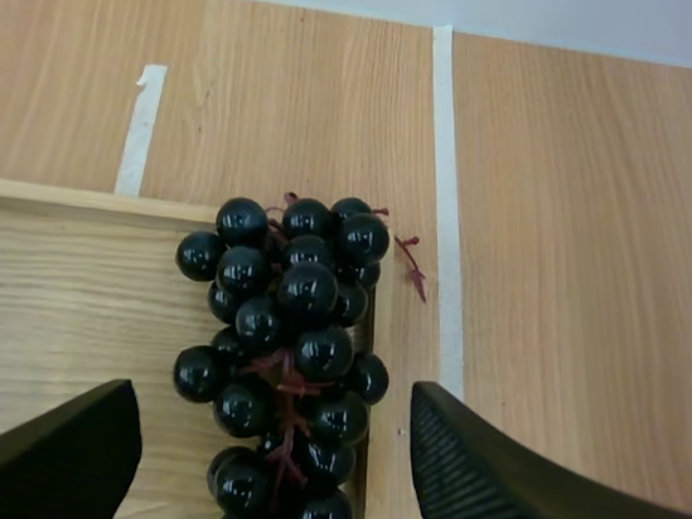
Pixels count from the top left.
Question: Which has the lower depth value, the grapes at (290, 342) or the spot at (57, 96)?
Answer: The grapes at (290, 342)

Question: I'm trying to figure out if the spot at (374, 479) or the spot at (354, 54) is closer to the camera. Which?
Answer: The spot at (374, 479)

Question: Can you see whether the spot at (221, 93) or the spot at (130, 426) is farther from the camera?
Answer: The spot at (221, 93)

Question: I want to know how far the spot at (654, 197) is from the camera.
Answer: 11.2 inches

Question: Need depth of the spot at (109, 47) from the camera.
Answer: 10.5 inches

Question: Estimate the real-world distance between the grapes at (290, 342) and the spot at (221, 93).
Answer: 6.2 inches

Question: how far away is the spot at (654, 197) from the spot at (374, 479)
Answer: 8.9 inches

